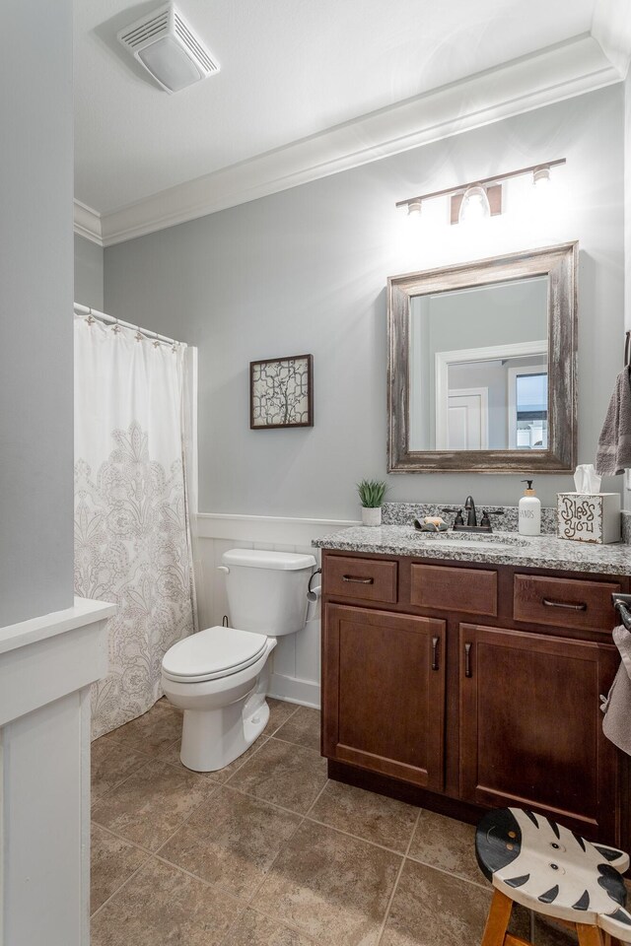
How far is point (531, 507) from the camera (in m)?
1.727
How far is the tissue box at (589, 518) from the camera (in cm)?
159.5
